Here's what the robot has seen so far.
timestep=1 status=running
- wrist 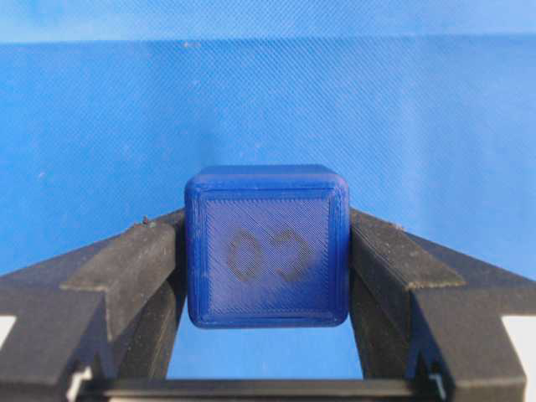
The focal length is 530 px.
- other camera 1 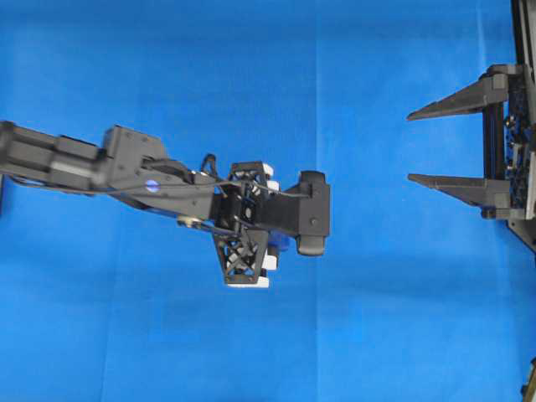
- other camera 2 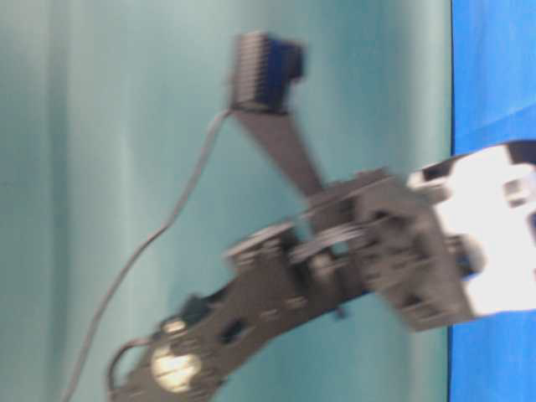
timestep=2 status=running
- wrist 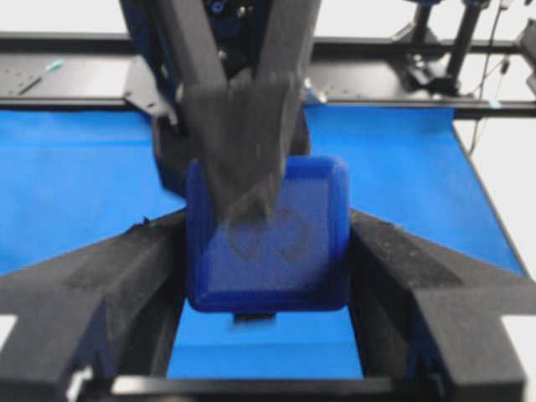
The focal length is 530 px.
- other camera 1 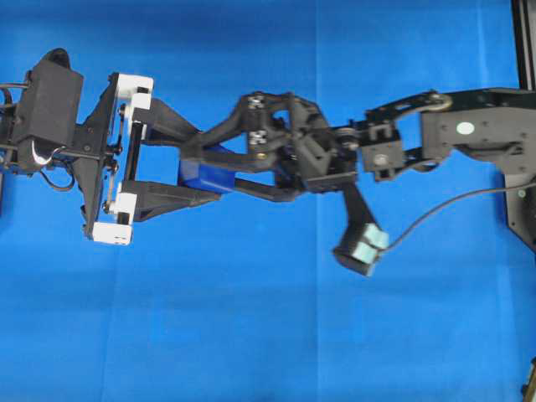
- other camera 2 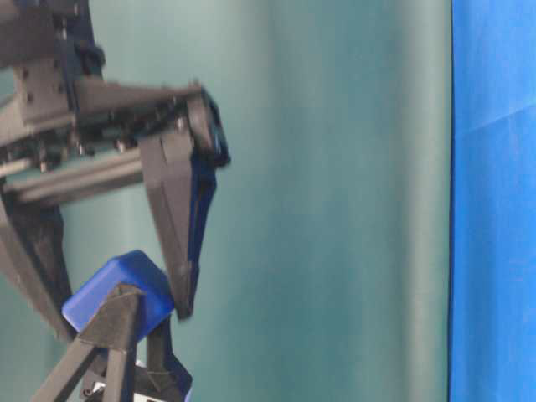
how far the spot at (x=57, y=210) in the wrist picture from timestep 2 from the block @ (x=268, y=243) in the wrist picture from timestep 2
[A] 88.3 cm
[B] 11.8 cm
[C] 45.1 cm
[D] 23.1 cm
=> C
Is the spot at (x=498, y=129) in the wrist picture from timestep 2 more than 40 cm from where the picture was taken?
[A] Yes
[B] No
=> A
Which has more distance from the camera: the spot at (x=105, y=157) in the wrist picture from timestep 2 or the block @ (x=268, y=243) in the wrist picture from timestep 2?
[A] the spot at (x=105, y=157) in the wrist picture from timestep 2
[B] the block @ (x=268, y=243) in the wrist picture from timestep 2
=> A
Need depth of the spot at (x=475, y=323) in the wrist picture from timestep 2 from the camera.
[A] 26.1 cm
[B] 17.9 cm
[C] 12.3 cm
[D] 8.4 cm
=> D
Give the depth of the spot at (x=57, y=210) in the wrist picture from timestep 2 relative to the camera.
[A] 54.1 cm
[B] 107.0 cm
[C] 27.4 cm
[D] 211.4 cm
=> A
